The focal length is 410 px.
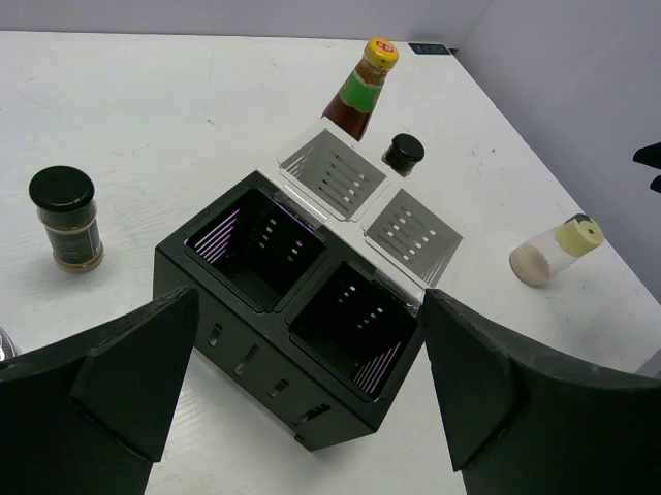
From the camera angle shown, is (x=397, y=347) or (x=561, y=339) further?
(x=561, y=339)

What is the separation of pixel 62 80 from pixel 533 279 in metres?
0.650

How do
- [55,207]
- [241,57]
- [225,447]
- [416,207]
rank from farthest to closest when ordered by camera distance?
[241,57] > [416,207] > [225,447] > [55,207]

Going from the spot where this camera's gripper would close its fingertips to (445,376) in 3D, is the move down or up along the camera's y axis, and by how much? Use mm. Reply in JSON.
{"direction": "down", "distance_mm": 20}

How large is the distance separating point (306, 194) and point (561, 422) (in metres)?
0.289

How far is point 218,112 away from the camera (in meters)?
0.527

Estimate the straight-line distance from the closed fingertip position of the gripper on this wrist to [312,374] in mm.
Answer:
128

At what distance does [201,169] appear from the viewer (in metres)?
0.472

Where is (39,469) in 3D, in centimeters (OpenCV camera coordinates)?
(-5.0, 3.8, 7.0)

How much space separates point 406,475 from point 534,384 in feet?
1.203

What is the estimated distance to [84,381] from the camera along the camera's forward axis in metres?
0.081

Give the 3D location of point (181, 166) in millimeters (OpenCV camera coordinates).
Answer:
(-162, -97, 463)

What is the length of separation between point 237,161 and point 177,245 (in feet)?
0.817

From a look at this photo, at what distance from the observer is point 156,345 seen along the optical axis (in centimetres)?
11.4

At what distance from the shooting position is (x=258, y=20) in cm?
62.1

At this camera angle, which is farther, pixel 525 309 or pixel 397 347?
pixel 525 309

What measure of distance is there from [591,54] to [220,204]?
755mm

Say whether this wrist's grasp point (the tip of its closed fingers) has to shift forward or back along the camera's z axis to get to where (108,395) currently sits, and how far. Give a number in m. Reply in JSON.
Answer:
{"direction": "back", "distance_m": 0.060}

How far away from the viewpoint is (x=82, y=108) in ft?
1.490

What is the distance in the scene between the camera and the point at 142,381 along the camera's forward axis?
105 millimetres

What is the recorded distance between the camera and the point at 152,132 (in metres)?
0.473

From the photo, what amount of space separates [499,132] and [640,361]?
17.46 inches

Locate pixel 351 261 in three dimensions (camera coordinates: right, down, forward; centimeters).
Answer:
(2.3, 0.8, 31.7)

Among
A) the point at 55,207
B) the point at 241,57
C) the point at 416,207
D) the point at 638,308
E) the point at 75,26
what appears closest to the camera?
the point at 55,207

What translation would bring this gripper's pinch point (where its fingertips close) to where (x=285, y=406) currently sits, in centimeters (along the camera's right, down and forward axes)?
(-2.4, 10.7, 17.2)

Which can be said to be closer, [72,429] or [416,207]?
[72,429]

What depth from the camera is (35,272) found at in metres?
0.353
